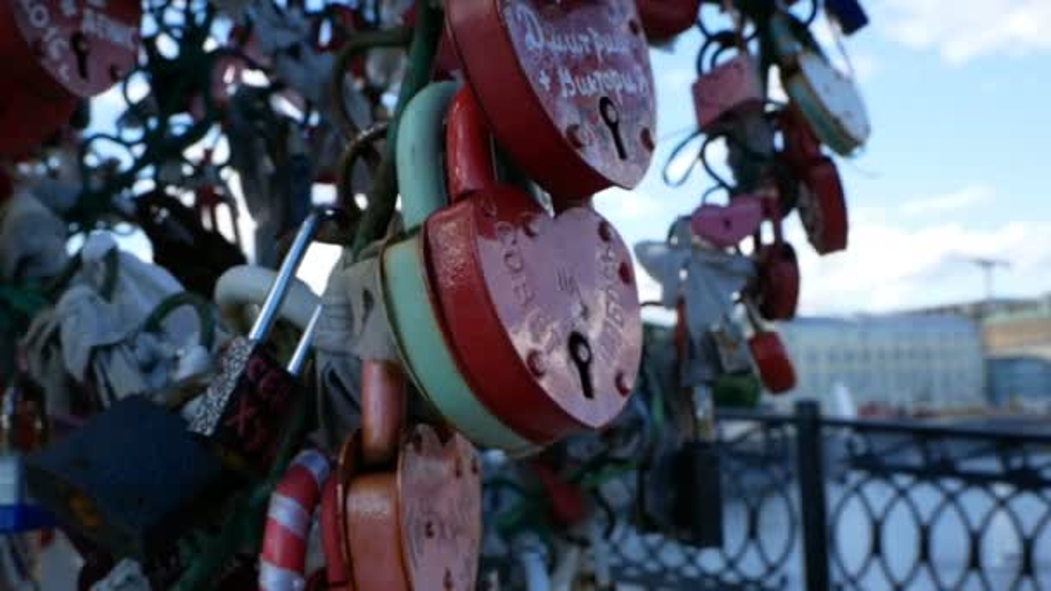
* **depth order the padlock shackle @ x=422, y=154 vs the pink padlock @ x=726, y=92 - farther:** The pink padlock
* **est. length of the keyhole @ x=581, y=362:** 2.2 centimetres
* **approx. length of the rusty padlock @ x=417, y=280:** 10.9 centimetres
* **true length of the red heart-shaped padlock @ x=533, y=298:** 11.0 centimetres
